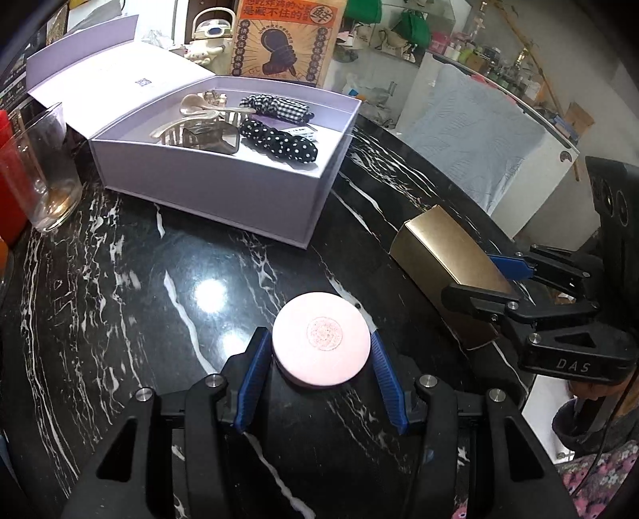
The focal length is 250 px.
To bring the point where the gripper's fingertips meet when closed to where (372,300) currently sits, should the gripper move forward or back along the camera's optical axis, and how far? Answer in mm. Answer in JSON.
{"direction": "forward", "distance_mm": 30}

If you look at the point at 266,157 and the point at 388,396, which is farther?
the point at 266,157

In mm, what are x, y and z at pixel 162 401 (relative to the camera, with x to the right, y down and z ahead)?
(-56, 47, 66)

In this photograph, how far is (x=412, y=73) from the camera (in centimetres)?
147.7

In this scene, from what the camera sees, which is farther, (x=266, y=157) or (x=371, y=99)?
(x=371, y=99)

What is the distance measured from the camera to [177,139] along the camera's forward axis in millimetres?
195

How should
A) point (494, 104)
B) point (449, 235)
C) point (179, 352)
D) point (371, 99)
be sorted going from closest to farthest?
1. point (179, 352)
2. point (449, 235)
3. point (494, 104)
4. point (371, 99)

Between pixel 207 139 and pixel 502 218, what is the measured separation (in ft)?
5.461

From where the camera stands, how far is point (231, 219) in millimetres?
169

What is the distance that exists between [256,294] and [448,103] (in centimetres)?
89.6

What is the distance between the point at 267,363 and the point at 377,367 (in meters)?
0.053

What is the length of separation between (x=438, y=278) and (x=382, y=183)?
139mm

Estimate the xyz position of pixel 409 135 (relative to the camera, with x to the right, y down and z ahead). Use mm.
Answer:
(323, -483, 738)

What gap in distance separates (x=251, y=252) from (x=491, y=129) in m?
0.869

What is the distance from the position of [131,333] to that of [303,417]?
112 mm

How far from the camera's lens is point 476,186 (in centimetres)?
65.1

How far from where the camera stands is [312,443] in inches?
4.08

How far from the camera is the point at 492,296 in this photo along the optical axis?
11.5 cm

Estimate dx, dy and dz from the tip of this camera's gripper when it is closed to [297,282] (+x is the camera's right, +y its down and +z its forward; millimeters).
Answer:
(-13, -27, 27)

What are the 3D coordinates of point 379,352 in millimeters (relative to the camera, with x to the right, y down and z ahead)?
(27, 36, 102)

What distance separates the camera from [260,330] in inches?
4.63

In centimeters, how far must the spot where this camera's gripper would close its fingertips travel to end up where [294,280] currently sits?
4.2

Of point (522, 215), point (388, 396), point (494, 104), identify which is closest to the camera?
point (388, 396)

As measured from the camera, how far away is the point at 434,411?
0.061m

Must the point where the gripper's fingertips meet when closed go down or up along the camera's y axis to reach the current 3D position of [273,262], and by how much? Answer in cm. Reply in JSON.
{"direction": "up", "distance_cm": 4.0}

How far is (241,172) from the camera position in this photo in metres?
0.134
